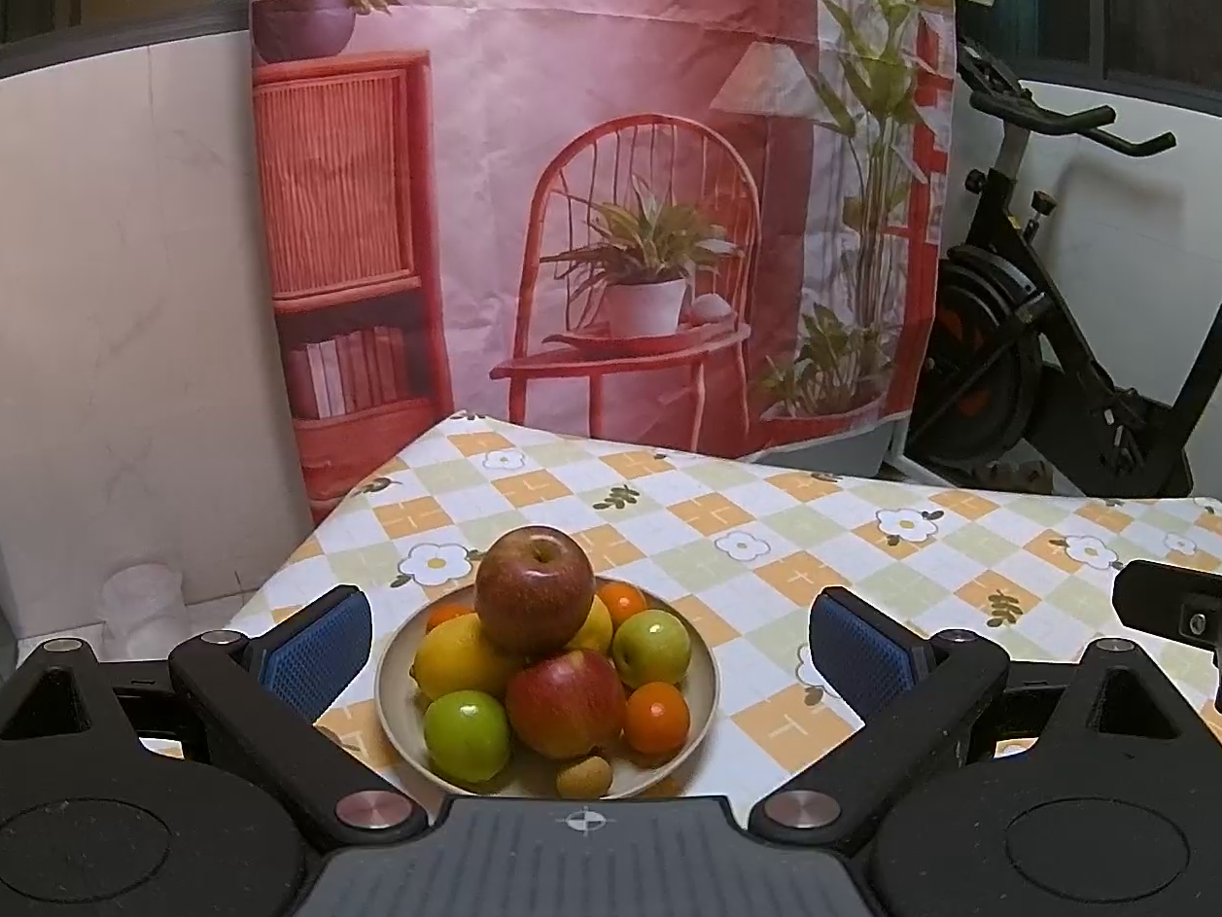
Q: Give me the direct distance from the top apple at [535, 588] to the table at [943, 574]. Report lengths in meters. Reply in plain English.
A: roughly 0.351 m
Q: The bowl at [700, 681] and the table at [943, 574]: which is further from the camera? Reply in plain English.
A: It would be the table.
Q: In this image, is the top apple at [535, 588] narrower than 0.08 m? True or false?
A: true
Q: Depth to the top apple at [535, 588], please. Report lengths in meters. Reply in plain English.
A: Roughly 0.351 m.
